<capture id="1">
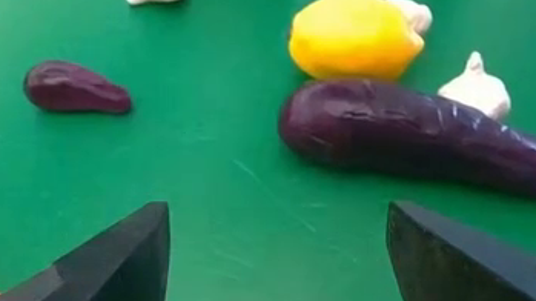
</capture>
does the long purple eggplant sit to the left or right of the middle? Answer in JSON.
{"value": "right"}
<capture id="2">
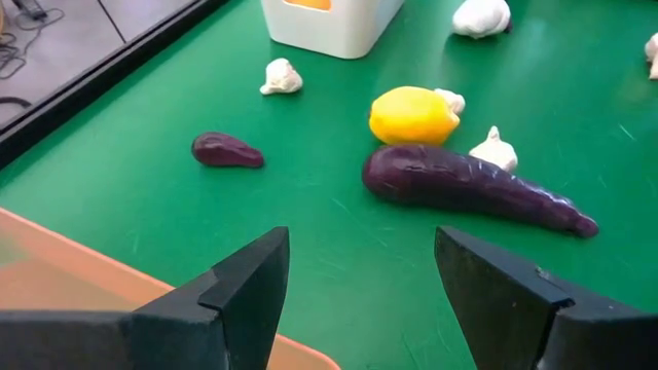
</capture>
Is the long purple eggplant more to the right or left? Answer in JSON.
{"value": "right"}
